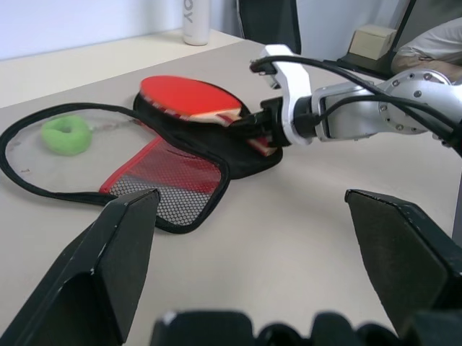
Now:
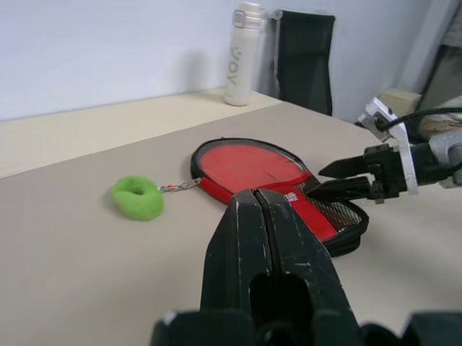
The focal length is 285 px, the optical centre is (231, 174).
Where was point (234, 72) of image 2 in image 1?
[189, 9]
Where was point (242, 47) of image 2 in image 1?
out of view
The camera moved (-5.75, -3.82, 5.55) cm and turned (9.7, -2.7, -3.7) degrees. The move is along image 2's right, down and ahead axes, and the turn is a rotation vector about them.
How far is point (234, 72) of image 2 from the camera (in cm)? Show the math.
In image 1: (189, 9)
Lens distortion: small
Without the rotation = (189, 9) rotated by (-9.7, 2.7, 3.7) degrees = (214, 67)
Parallax in x = 214 - 234 = -20 px
Pixels from centre = 214 - 231 = -17 px
Depth = (focal length × move right - pixels from centre × move ahead) / parallax = (285 × (-5.75) - (-17) × 5.55) / (-20) = (-1638.75 - (-94.35)) / (-20) = -1544.4 / (-20) = 77.2 cm
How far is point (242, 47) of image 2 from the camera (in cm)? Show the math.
In image 1: out of view, so can't triangulate
Depth ≈ 74.8 cm
